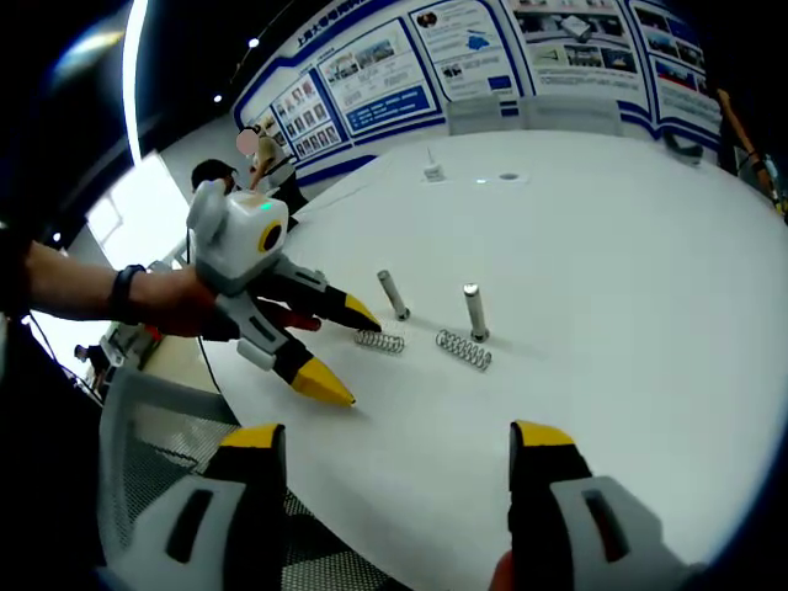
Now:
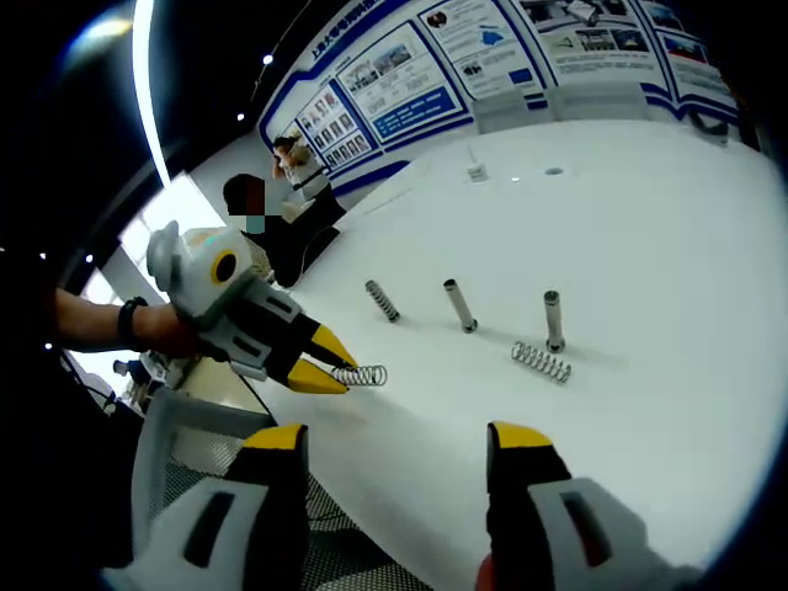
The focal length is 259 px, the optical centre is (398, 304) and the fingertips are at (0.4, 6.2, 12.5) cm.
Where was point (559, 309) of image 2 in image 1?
[480, 302]
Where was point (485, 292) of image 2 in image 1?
[420, 284]
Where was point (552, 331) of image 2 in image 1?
[474, 322]
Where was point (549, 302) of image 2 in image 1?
[468, 294]
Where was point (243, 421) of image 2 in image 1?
[197, 401]
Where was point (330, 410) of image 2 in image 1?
[291, 401]
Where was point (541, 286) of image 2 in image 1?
[467, 279]
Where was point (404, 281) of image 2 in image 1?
[347, 270]
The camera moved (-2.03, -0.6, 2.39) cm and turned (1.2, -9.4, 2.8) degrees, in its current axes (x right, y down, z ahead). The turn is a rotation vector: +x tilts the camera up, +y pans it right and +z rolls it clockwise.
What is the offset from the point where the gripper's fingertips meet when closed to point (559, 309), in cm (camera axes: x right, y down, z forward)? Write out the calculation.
In image 1: (480, 302)
Lens distortion: too large to triangulate
Estimated depth ≈ 15.4 cm
Right of the camera ≈ 11.1 cm
Down from the camera ≈ 0.3 cm
From the fingertips = (right, down, depth) - fingertips = (11.1, 0.3, 15.4) - (0.4, 6.2, 12.5) = (10.7, -5.9, 2.9) cm
Between the fingers? no
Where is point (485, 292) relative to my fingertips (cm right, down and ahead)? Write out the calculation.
In image 1: (420, 284)
Lens distortion: too large to triangulate
Estimated depth ≈ 26.9 cm
Right of the camera ≈ 9.4 cm
Down from the camera ≈ -1.3 cm
From the fingertips = (right, down, depth) - fingertips = (9.4, -1.3, 26.9) - (0.4, 6.2, 12.5) = (9.0, -7.5, 14.4) cm
Between the fingers? no
